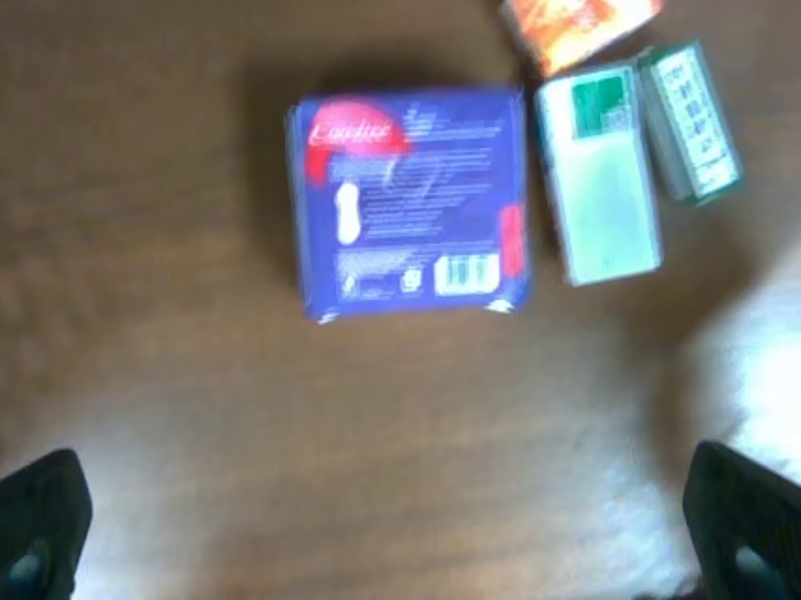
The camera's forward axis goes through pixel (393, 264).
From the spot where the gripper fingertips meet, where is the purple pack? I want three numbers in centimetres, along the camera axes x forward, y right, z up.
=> (22.8, 1.0, 9.0)
